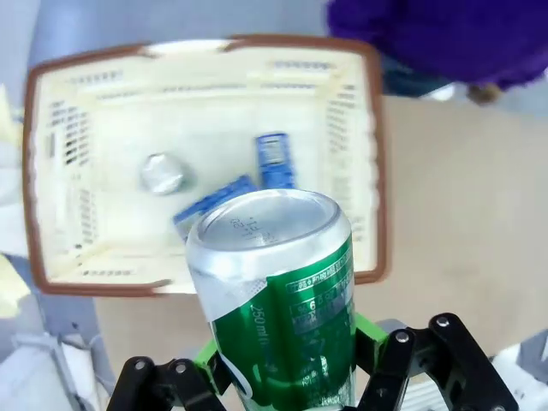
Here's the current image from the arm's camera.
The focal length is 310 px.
<question>Is point (138, 204) more distant from the camera than 70 cm? Answer yes or no.</question>
<answer>no</answer>
<question>Say how much deeper the blue can near (271, 163) sits than the green can near (282, 308). Use centimeters.</question>
<answer>approximately 35.9 cm</answer>
<question>checking depth order, point (391, 217) or point (145, 118) nearer the camera?</question>
<answer>point (145, 118)</answer>
<question>From where this photo was taken, how far away is point (480, 330), in centimeters?</question>
<answer>approximately 62.5 cm</answer>
<question>Can you see whether point (485, 214) or point (333, 354) is farther from the camera?</question>
<answer>point (485, 214)</answer>
